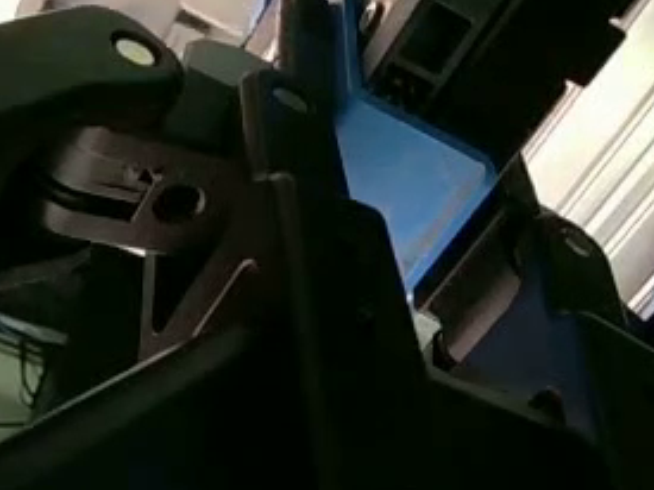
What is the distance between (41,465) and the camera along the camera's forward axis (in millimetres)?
66

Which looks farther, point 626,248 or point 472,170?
point 626,248

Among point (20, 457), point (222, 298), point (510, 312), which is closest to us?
point (20, 457)

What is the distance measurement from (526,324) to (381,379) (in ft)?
0.14

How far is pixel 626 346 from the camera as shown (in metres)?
0.10

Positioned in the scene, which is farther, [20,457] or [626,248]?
[626,248]

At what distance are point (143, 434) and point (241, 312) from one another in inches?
0.87

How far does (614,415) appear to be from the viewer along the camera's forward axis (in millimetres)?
92

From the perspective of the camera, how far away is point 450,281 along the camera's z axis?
0.451 feet

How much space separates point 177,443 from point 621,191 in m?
0.50

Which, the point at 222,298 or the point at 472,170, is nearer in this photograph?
the point at 222,298

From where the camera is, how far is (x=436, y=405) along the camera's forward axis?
8.2 cm

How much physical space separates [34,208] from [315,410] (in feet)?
0.15

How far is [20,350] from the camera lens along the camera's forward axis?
1468 mm

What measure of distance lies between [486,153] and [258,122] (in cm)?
4.4

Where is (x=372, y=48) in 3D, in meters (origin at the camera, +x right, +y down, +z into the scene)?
(0.007, -0.029, 0.137)

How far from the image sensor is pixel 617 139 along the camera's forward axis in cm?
51.8

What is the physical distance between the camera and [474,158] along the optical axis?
135 millimetres

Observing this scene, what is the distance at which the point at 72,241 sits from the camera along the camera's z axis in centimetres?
10.7

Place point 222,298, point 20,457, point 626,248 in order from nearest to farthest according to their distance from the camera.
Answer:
1. point 20,457
2. point 222,298
3. point 626,248

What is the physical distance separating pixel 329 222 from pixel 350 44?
0.06m

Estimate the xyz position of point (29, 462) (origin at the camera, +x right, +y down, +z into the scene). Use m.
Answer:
(-0.021, 0.015, 0.066)

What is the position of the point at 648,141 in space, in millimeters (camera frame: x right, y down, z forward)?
(178, -58, 519)
